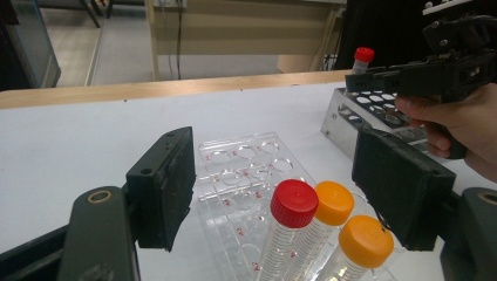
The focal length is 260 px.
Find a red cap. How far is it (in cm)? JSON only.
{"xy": [294, 201], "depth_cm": 11.3}
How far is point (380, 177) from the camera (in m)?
0.087
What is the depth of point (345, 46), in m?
1.461
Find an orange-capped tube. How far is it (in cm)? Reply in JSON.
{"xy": [362, 251], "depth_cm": 10.6}
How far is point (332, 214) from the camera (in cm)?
12.2
